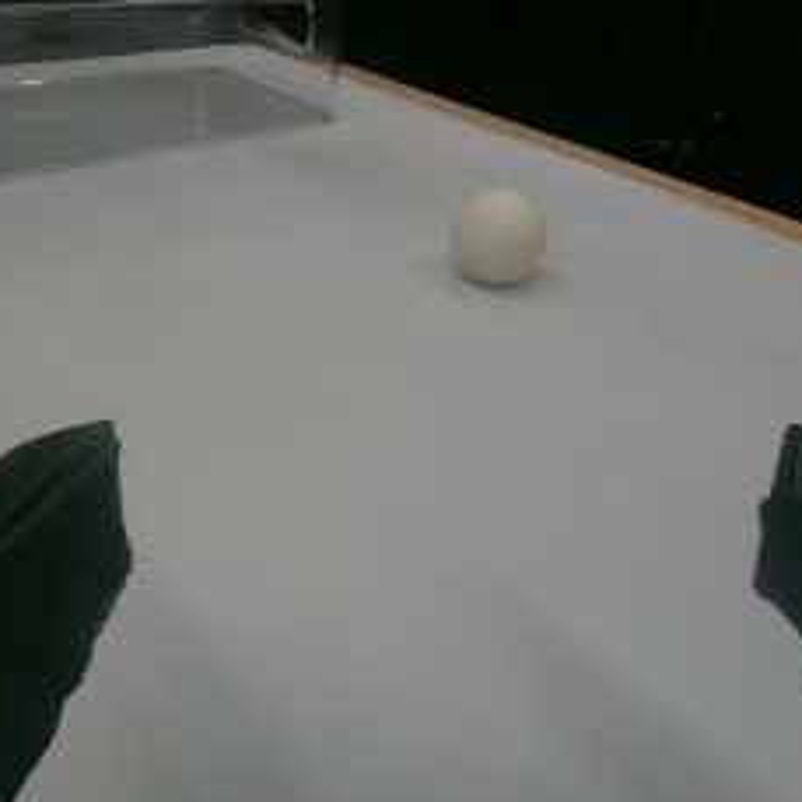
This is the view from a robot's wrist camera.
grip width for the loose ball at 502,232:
1.5 inches
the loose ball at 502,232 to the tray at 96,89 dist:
9.0 inches
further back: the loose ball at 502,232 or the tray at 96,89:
the tray
